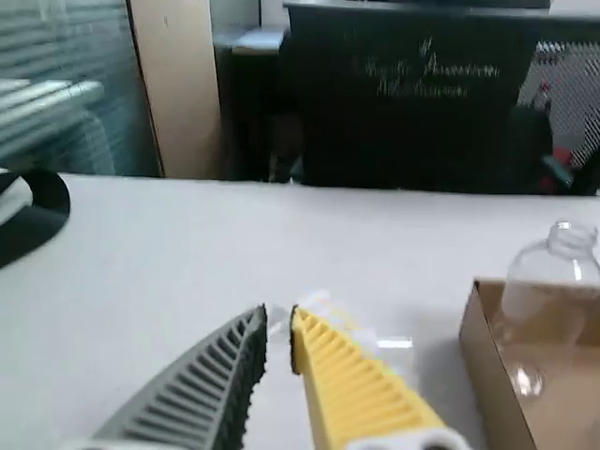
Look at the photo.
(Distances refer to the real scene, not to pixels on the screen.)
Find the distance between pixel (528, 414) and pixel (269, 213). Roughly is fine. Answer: 31 cm
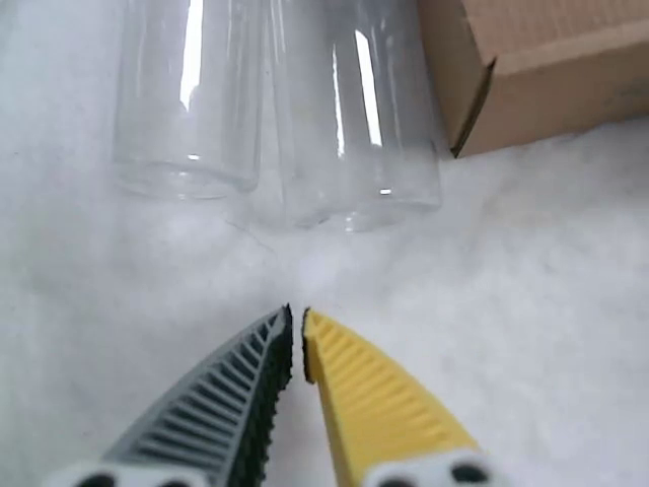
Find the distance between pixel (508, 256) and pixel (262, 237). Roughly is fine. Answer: 9 cm
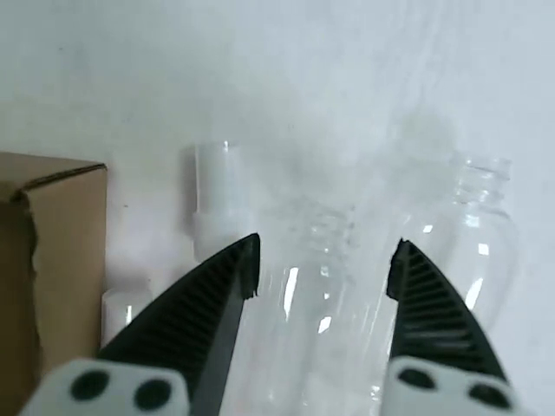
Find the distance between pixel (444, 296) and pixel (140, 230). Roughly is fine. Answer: 11 cm
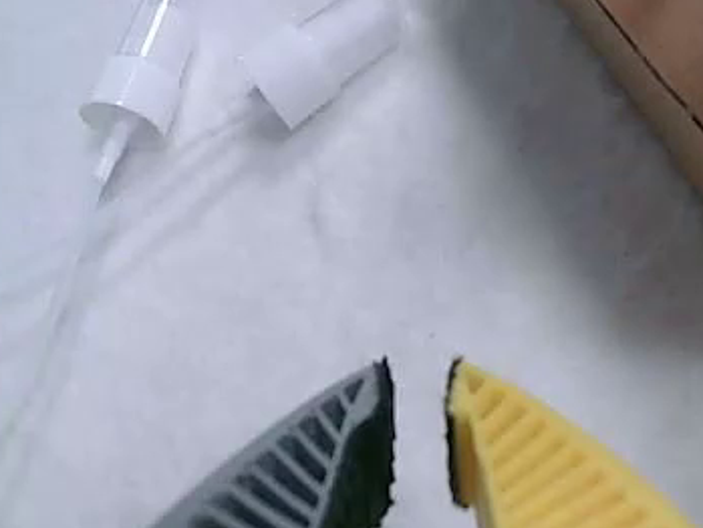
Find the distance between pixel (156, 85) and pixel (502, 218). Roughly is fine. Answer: 12 cm
